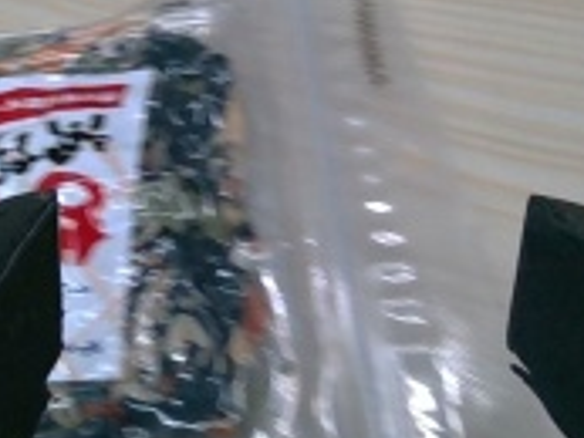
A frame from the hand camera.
Range to the bag seen at [8, 163]? [centimeters] Return JSON.
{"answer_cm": 19.3}
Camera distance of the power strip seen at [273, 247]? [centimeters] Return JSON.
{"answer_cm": null}
